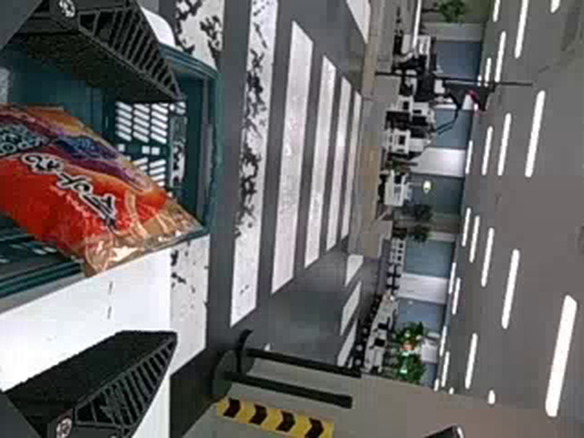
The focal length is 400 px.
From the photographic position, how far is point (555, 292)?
4021mm

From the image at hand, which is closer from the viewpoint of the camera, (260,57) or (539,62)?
(260,57)

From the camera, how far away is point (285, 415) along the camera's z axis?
253.0 cm

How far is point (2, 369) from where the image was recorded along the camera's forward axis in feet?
1.477

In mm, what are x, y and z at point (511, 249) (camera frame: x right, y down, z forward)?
(3567, 490, 6107)

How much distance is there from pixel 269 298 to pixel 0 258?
3.121 meters

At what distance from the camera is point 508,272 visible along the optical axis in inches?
242.34

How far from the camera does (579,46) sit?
421.1 cm

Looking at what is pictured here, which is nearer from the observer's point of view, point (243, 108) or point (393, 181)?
point (243, 108)

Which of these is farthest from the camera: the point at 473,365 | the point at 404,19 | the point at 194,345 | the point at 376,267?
the point at 376,267

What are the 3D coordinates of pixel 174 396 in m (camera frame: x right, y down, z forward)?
(-0.624, 0.956, 2.178)

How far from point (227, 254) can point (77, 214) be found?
7.468 feet

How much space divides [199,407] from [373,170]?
17.725 feet

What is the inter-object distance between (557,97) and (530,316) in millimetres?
2826

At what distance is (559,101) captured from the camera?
468.5 centimetres

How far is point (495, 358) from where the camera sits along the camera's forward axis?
6208 mm

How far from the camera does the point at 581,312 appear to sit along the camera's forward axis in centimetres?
334.3

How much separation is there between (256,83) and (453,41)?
12353 millimetres

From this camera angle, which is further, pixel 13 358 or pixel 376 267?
pixel 376 267

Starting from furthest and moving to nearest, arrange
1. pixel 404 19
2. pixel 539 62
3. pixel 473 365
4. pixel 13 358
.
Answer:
1. pixel 404 19
2. pixel 473 365
3. pixel 539 62
4. pixel 13 358

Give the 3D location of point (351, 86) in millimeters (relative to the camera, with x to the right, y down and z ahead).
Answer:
(816, -1805, 5325)

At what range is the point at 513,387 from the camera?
16.382 ft

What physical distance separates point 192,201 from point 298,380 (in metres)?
2.943
